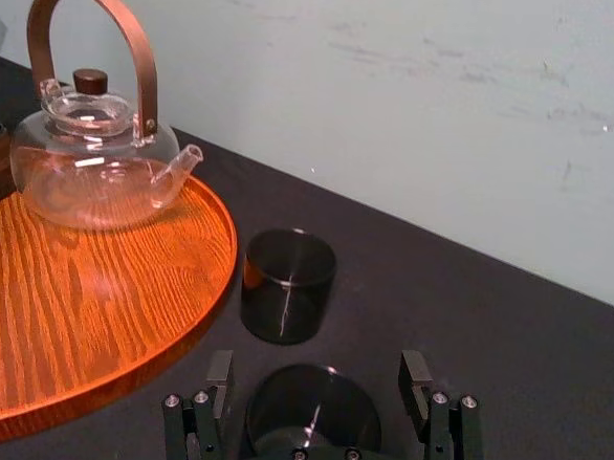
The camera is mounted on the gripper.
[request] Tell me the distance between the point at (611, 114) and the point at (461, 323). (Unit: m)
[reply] I get 0.225 metres.
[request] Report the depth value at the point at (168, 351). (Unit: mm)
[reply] Maybe 255 millimetres.
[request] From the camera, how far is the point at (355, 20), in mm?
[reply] It's roughly 425 millimetres from the lens.
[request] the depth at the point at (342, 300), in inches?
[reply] Estimated at 13.6 inches.
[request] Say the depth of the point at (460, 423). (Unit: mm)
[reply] About 143 millimetres from the camera.
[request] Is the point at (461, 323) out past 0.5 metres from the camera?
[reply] No
